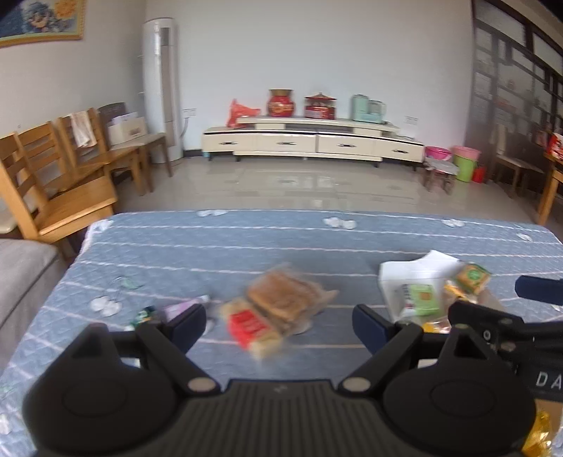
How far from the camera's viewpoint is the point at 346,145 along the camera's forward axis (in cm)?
231.2

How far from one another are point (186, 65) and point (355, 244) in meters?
2.729

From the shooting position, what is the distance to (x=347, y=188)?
78.29 inches

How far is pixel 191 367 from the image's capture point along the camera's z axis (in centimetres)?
6.4

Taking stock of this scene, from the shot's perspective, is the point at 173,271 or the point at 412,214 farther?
the point at 412,214

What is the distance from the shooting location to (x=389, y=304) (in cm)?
33.8

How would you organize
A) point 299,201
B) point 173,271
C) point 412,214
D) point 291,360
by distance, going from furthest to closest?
point 299,201
point 412,214
point 173,271
point 291,360

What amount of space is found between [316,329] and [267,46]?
2669 millimetres

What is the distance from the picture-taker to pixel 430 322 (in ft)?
0.912

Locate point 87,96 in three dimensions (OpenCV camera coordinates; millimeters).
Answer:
(-1541, -1205, 1407)

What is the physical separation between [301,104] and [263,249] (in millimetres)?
2358

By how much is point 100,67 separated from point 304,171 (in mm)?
2117

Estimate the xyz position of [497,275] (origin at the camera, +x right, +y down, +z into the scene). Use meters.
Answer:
(0.418, 0.054, 0.378)

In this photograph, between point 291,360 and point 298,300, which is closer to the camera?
point 291,360

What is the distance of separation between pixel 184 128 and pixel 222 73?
2.372 feet

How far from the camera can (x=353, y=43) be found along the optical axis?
6.327ft

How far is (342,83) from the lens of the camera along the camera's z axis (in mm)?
2173

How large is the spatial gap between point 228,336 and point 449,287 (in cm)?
29.3

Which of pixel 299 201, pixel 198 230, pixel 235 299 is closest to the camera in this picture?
pixel 235 299

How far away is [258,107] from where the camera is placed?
93.24 inches

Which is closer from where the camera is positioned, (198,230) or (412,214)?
(198,230)

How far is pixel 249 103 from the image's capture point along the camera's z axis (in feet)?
7.711

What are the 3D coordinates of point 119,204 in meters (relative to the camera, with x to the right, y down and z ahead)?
(-1.242, -0.331, 1.734)
